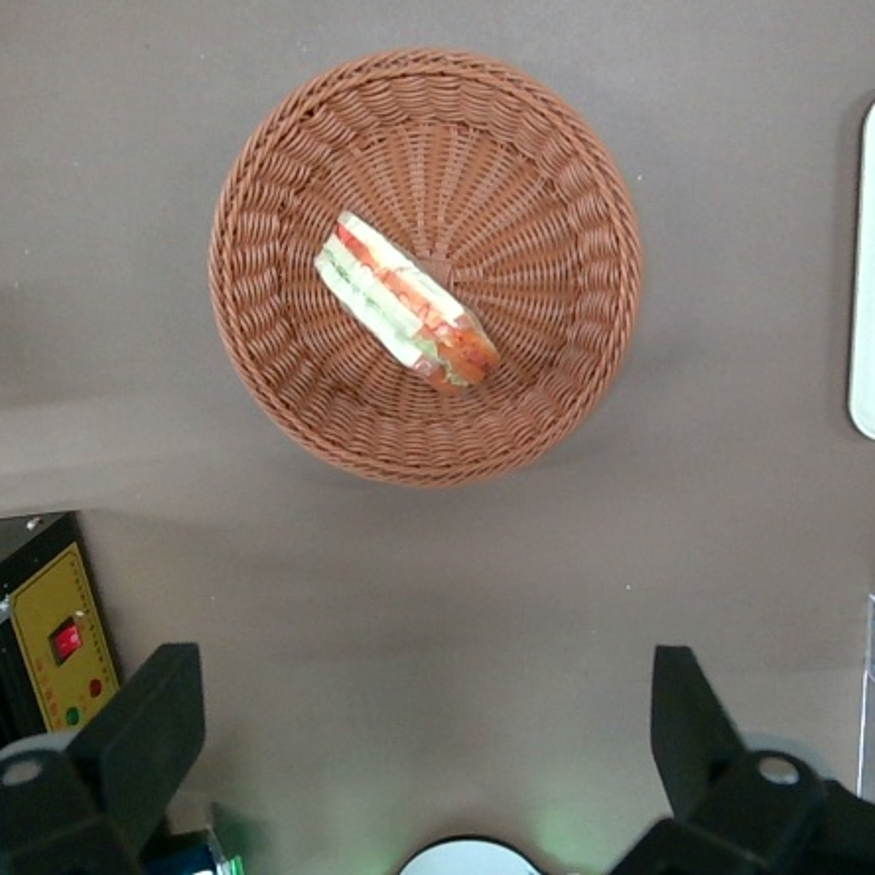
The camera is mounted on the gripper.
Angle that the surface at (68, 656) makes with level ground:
90°
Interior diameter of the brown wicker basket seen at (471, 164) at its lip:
10.8 inches
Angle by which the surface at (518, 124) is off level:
56°
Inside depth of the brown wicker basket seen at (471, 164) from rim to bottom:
1.8 inches
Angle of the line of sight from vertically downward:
18°
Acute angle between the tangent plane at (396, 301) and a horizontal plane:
52°
